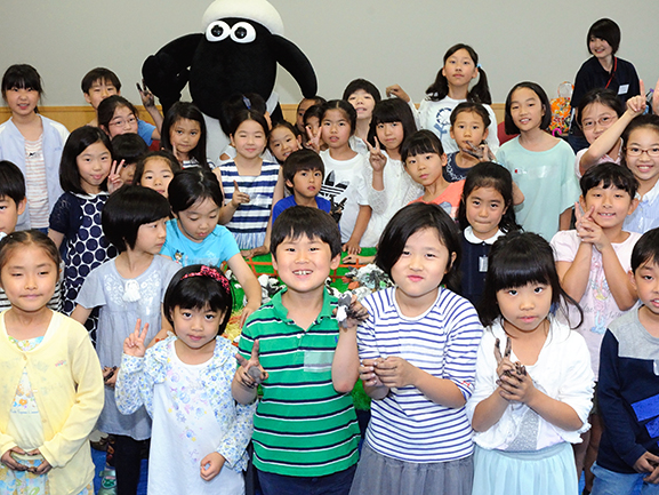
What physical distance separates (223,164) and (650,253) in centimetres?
214

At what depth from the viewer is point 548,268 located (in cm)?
172

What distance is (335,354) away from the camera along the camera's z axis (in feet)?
5.35

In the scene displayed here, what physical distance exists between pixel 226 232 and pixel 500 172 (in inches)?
40.5

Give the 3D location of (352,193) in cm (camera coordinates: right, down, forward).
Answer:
(11, -27, 339)

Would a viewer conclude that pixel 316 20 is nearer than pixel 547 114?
No

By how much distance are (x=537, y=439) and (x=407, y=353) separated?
40 centimetres

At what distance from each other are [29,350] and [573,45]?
18.7 ft

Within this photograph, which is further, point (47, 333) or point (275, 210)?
point (275, 210)

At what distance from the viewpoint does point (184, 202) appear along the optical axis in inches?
96.1

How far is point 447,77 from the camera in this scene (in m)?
3.75

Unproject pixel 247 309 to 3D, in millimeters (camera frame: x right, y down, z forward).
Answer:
(-276, 207, 2263)

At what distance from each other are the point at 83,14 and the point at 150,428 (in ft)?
15.5

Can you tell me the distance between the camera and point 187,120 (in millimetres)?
3443

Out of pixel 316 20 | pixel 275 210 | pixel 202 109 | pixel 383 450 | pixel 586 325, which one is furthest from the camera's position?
pixel 316 20

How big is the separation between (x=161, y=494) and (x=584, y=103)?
2.36 metres

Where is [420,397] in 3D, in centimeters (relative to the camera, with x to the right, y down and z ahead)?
(23, 37, 166)

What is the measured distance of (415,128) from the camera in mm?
3378

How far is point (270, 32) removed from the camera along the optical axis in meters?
4.19

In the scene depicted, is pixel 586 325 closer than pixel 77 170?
Yes

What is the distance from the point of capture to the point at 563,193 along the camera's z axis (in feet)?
9.95

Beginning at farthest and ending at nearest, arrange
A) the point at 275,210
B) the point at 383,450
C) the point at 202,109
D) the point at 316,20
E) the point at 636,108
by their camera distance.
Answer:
the point at 316,20, the point at 202,109, the point at 275,210, the point at 636,108, the point at 383,450

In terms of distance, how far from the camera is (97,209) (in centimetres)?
258
